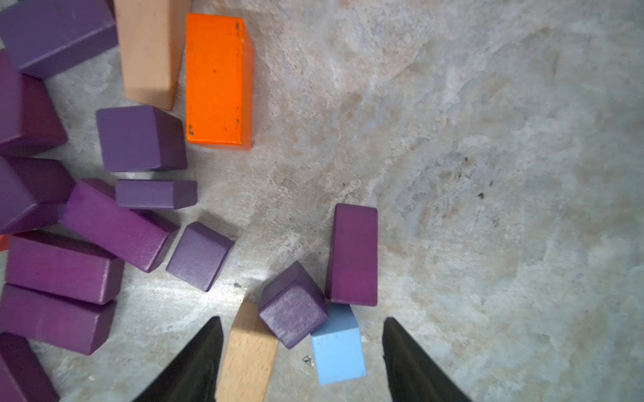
**If objects in the photo were listed from top to bottom, which of the purple brick located at 135,235 or the light blue cube located at 336,339 would come earlier?**
the purple brick

**If the image were flipped so that left becomes right, which side of the light blue cube located at 336,339 would the orange block located at 218,38 be on, right or left?**
right

**Which direction, right or left as seen by the camera, moves the light blue cube located at 336,339 horizontally farther from the orange block located at 218,38?**
right

**Reading the image line by line, starting at the top like a page of text, which of the light blue cube located at 336,339 or the orange block located at 218,38 comes later?**
the light blue cube

